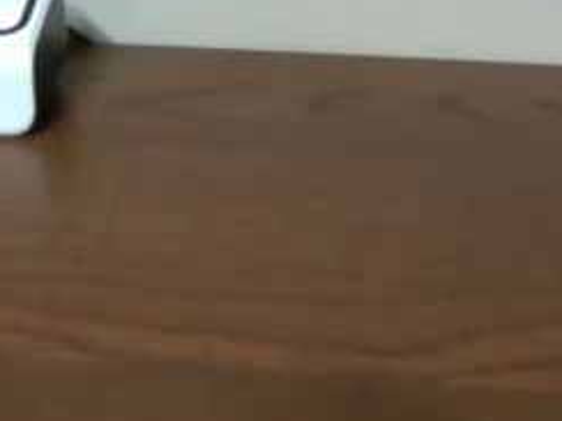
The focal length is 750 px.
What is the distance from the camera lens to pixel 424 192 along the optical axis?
43.7 cm

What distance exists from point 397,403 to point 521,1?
0.37 meters

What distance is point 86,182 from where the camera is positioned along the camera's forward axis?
1.419 ft

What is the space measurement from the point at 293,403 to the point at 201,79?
30.3cm

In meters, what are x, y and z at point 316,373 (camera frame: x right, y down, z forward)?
(0.015, 0.069, 0.321)

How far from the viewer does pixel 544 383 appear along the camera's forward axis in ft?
1.06

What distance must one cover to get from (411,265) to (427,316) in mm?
37

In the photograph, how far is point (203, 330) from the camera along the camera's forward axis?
0.34 m

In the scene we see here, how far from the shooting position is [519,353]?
1.102 ft

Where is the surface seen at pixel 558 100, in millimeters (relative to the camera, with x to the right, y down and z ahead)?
(202, -81, 543)

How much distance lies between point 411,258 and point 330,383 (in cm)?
9.5

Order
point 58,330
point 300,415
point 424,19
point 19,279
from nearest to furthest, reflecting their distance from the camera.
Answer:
point 300,415, point 58,330, point 19,279, point 424,19

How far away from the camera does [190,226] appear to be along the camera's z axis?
0.40 m

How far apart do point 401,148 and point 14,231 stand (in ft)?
0.79

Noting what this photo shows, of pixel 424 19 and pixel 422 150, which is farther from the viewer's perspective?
pixel 424 19

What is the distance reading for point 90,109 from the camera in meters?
0.50

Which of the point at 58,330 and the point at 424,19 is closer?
the point at 58,330

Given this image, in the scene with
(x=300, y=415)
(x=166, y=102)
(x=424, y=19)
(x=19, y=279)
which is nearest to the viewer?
(x=300, y=415)

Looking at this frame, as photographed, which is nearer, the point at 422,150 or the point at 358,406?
the point at 358,406

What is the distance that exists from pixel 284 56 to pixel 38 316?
319 millimetres

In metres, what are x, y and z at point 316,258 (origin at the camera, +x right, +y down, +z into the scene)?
(0.018, 0.024, 0.383)

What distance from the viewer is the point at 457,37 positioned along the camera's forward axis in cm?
57.8

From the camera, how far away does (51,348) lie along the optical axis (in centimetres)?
32.7
